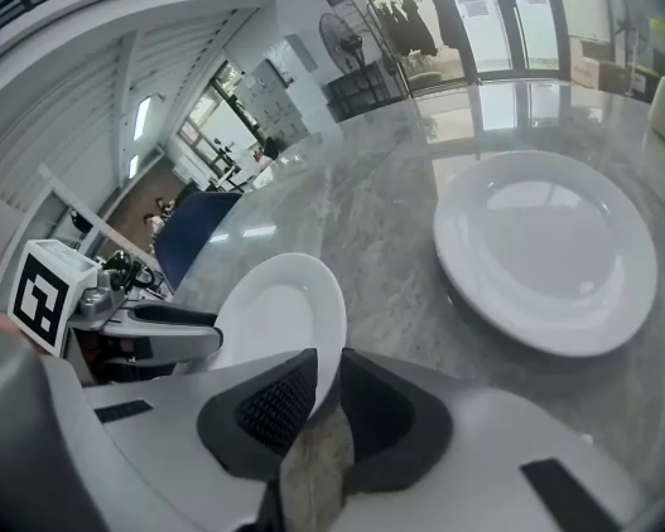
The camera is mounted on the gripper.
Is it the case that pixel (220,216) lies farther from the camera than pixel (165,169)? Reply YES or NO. NO
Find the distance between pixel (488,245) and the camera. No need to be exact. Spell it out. ten centimetres
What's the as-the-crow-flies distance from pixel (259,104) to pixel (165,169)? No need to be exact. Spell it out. three hundred eighty-eight centimetres
